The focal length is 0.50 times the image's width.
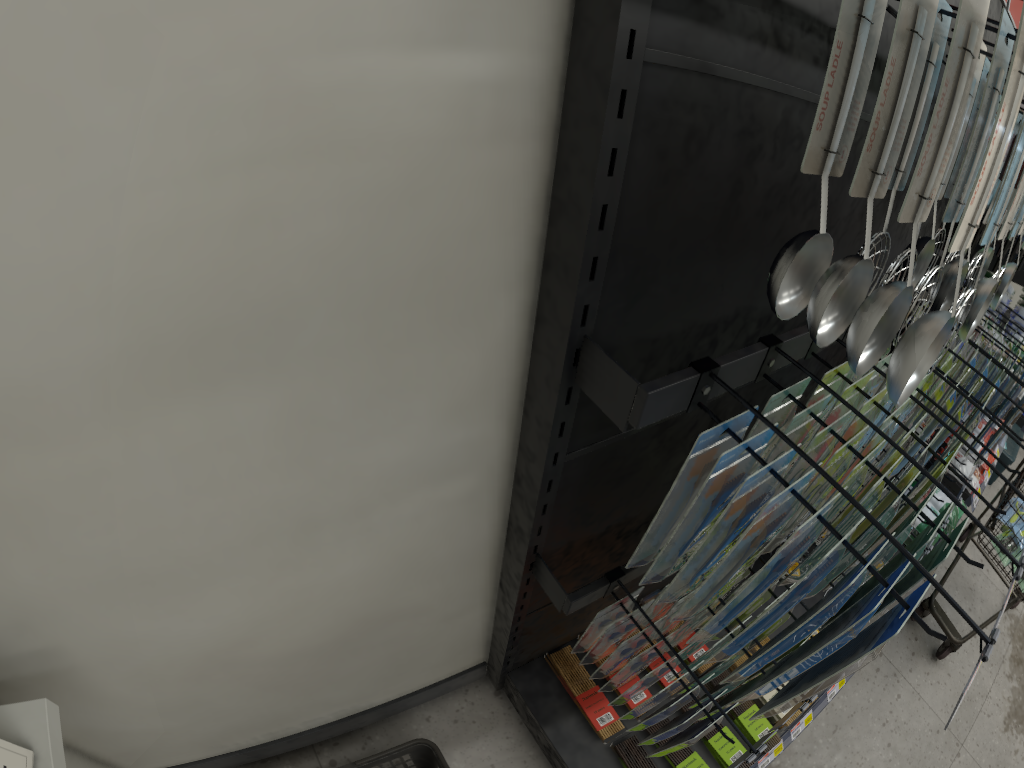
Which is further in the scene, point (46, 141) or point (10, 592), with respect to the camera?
point (10, 592)

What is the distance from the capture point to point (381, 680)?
936 mm

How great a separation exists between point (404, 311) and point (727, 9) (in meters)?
0.405

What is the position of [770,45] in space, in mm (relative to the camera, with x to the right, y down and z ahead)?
(255, -333, 385)

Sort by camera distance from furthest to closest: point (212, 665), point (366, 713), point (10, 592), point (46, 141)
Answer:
1. point (366, 713)
2. point (212, 665)
3. point (10, 592)
4. point (46, 141)

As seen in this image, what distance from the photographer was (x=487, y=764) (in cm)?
101.4

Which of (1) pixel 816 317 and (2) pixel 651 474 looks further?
(2) pixel 651 474

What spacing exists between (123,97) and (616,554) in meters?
0.984

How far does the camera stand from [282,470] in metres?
0.485

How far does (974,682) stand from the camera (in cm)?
107.6

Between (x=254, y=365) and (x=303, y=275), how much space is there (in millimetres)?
92

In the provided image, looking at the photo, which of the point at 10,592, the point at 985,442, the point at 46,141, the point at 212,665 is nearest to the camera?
the point at 46,141

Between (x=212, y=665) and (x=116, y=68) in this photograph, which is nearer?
(x=116, y=68)

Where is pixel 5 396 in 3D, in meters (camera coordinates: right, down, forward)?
(-0.417, 0.010, 0.277)

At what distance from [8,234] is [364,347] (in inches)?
12.72

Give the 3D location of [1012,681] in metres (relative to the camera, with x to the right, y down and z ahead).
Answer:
(1.896, 1.127, 1.035)

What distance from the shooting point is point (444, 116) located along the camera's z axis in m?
0.359

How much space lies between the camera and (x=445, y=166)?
0.386 meters

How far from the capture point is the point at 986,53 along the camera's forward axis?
0.273 meters

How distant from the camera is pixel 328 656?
2.515 feet

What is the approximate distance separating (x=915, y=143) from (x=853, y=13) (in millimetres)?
177

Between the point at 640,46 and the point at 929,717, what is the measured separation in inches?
77.18

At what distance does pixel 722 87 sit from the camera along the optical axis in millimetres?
393
